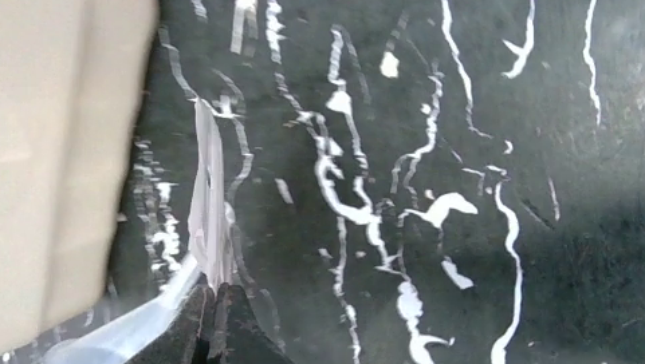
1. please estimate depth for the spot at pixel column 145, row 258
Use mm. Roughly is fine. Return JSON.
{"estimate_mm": 267}
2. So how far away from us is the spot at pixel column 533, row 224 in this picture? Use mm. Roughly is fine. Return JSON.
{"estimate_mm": 170}
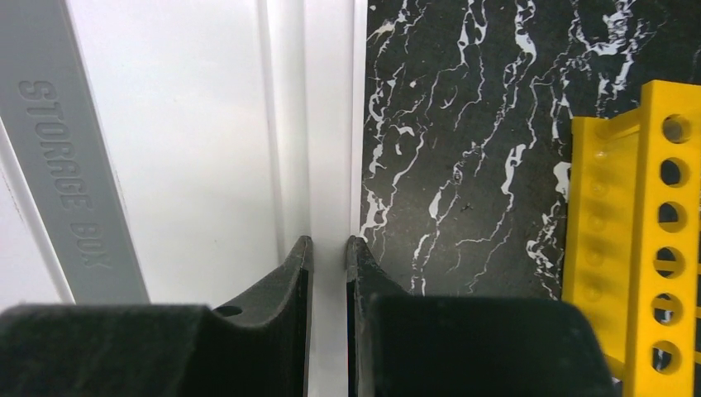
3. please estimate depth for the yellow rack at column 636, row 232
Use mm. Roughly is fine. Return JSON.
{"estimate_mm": 252}
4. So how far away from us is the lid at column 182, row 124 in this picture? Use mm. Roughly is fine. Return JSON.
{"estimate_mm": 124}
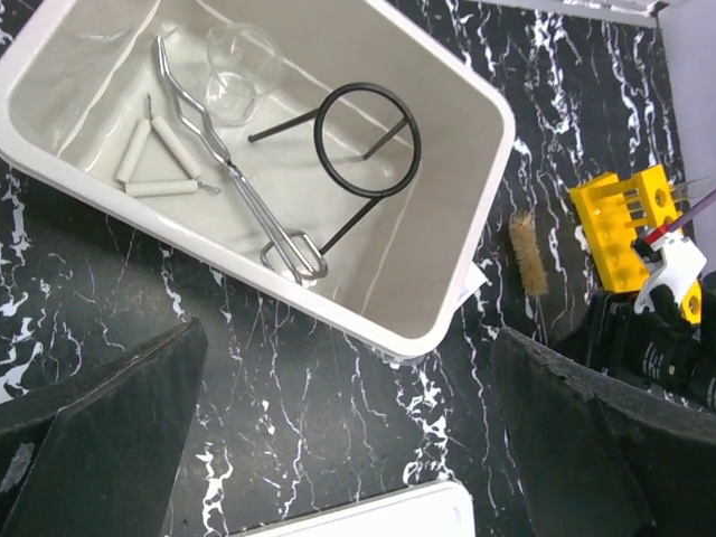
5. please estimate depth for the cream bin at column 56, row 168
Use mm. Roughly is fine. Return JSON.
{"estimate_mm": 237}
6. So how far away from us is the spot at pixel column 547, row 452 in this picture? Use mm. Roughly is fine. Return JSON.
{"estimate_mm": 107}
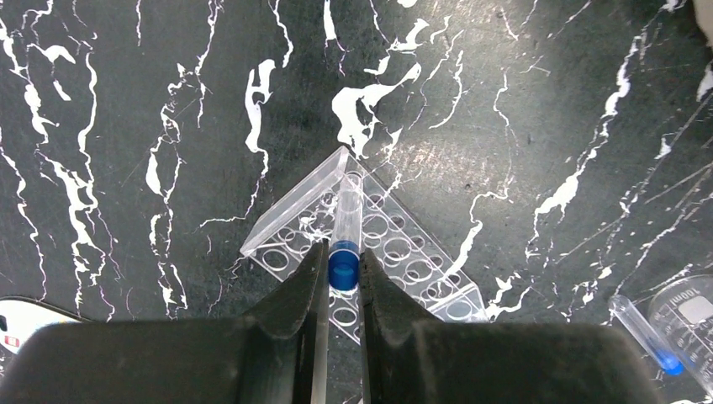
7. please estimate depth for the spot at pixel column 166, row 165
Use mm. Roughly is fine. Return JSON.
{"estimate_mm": 218}
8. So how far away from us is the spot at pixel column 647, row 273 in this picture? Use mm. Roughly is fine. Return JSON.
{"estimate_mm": 227}
